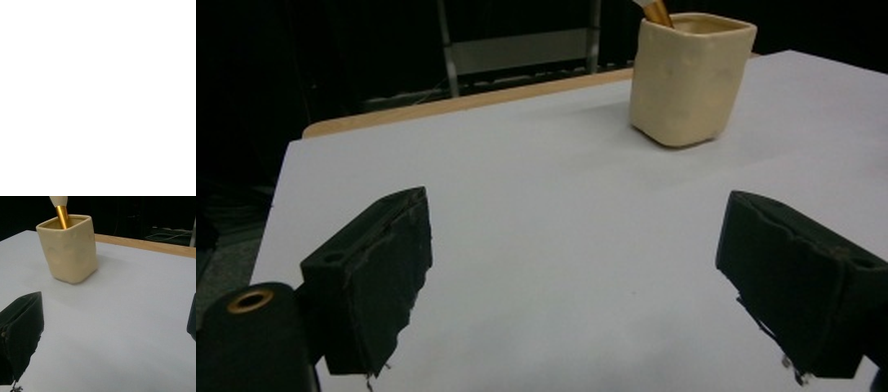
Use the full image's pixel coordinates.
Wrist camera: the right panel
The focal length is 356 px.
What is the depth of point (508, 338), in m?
0.198
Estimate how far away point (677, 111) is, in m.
0.334
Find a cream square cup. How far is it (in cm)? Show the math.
Pixel: (691, 75)
Endpoints: (634, 66), (736, 92)
Size in pixels = sqrt((736 - 634)^2 + (92 - 66)^2) = 105 px
Actual size ≈ 10.1 cm
Depth = focal length * actual size / size in pixels = 356 * 10.1 / 105 = 34.2 cm
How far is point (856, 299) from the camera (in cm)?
6.3
